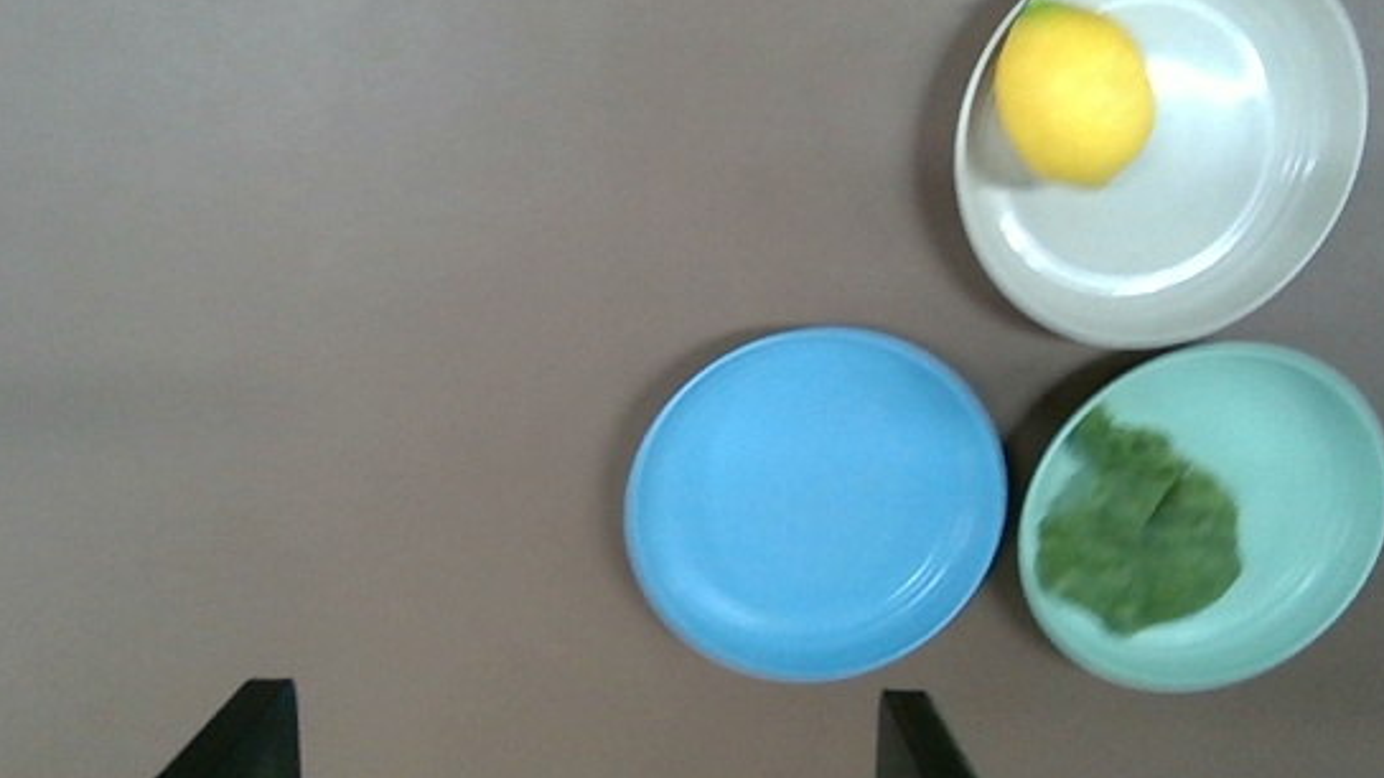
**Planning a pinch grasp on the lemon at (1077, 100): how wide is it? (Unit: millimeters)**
Looks like 70 mm.

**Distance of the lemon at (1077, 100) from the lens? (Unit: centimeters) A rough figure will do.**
The lemon at (1077, 100) sits about 42 cm away.

